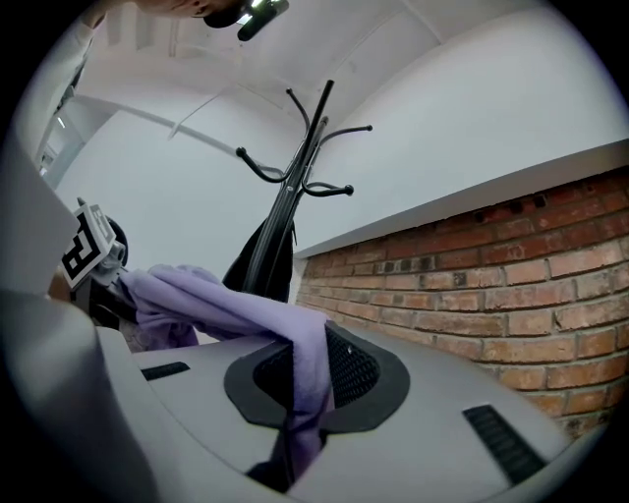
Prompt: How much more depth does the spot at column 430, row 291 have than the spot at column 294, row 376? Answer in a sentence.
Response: The extra depth of the spot at column 430, row 291 over the spot at column 294, row 376 is 0.275 meters.

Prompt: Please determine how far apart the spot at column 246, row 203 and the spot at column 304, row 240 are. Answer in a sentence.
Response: The vector from the spot at column 246, row 203 to the spot at column 304, row 240 has a length of 0.640 meters.

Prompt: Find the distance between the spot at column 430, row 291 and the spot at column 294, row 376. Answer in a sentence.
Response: The distance of the spot at column 430, row 291 from the spot at column 294, row 376 is about 0.430 meters.

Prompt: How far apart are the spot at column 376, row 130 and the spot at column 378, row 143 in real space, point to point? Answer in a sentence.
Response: The estimated distance from the spot at column 378, row 143 to the spot at column 376, row 130 is 0.172 meters.

